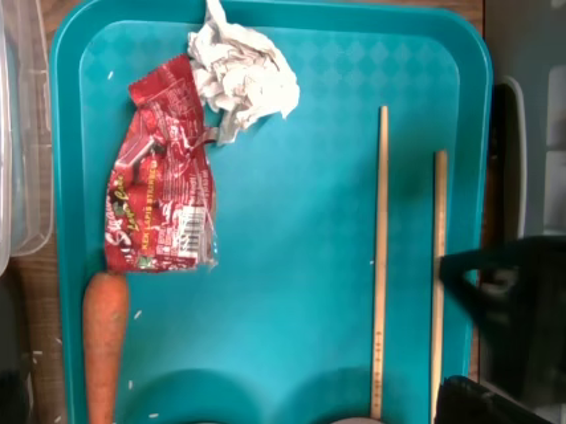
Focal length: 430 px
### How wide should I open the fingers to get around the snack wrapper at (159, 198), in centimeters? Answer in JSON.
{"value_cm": 5.8}

